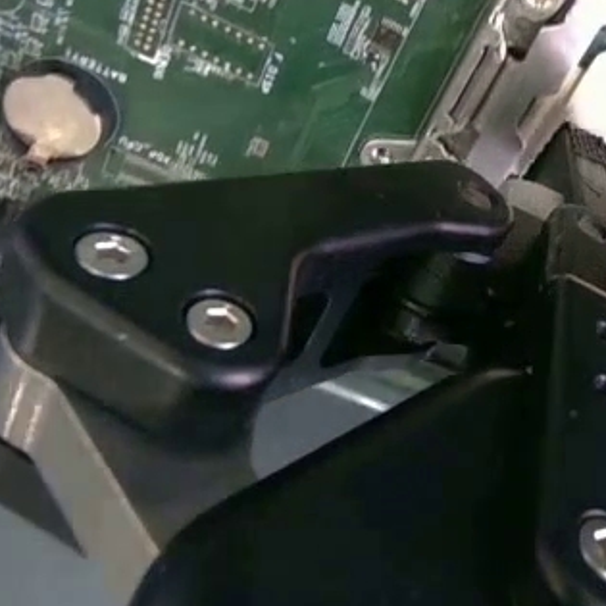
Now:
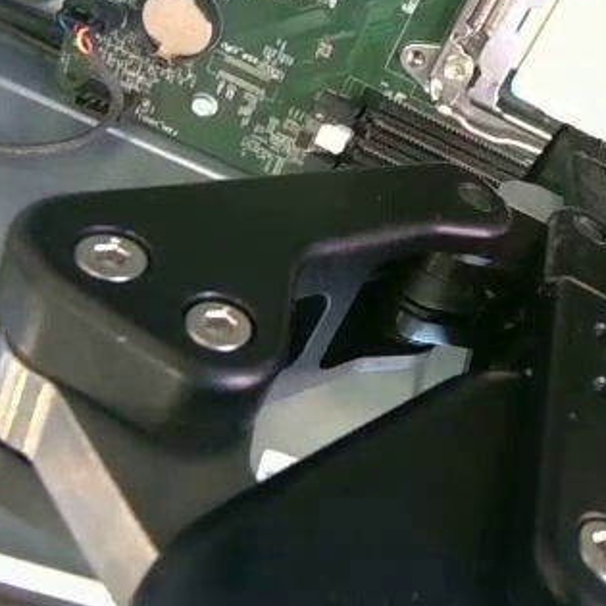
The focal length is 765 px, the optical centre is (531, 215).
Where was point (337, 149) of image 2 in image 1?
hidden
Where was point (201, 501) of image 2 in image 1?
on the gripper
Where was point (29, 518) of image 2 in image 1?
on the gripper
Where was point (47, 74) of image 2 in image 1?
out of view
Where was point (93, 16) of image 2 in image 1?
out of view
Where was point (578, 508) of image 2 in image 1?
on the gripper
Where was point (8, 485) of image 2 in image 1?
on the gripper
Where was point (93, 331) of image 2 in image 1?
on the gripper
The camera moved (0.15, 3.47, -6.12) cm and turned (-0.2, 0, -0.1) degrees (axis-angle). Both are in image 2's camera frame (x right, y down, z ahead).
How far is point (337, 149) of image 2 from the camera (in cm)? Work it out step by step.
Same point in image 1: hidden, so can't triangulate
Estimated depth: about 23.4 cm
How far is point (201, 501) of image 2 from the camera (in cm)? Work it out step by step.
Same point in image 1: it moves with the camera, so can't triangulate
Estimated depth: about 6.7 cm
